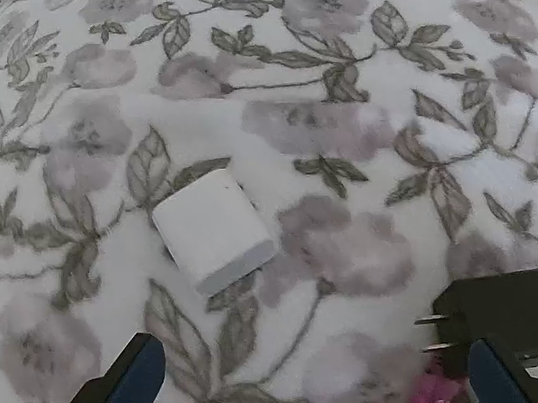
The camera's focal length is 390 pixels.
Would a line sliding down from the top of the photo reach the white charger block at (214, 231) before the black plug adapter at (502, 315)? yes
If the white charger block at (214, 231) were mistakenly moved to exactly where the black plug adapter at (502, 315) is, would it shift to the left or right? right
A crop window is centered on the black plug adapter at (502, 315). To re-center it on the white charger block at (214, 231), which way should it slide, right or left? left
